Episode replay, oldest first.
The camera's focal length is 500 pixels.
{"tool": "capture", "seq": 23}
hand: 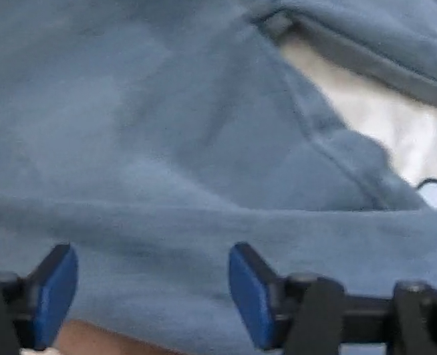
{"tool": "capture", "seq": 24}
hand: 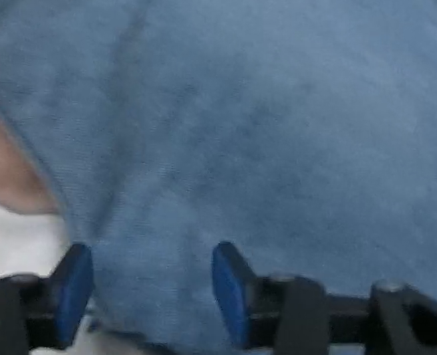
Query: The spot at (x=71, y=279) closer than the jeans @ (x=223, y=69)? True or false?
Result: true
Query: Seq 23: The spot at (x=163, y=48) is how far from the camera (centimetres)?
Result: 28.9 cm
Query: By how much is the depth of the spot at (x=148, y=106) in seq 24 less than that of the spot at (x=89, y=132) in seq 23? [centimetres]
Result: 9.1 cm
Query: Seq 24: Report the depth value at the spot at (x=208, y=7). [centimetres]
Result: 19.0 cm
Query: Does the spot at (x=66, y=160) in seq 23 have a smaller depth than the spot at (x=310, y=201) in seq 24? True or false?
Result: false
